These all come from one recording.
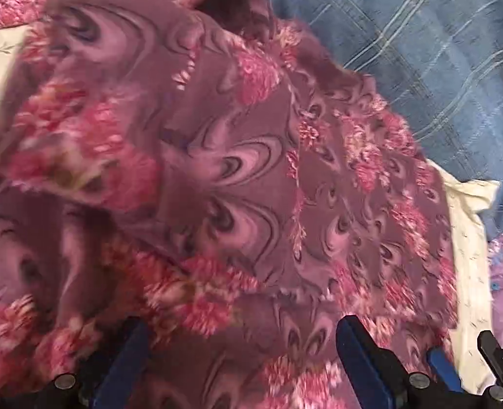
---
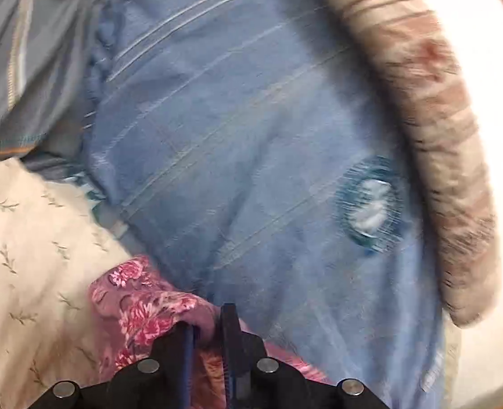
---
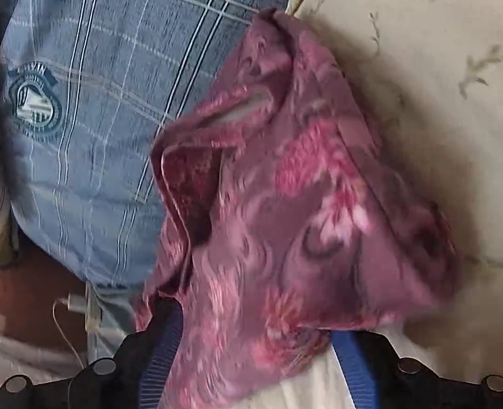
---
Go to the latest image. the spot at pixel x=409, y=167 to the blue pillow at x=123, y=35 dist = 33.8 cm
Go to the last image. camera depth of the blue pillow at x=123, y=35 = 31.0 cm
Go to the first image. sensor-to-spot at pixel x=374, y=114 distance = 28.3 cm
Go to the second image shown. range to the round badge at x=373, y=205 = 41.3 cm
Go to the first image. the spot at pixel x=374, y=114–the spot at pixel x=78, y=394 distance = 31.8 cm
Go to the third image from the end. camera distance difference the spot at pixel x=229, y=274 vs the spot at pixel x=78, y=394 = 7.8 cm
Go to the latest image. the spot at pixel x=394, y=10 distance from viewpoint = 11.5 cm
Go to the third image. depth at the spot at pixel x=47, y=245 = 68.6 cm
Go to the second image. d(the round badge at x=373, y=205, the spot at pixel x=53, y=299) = 44.1 cm
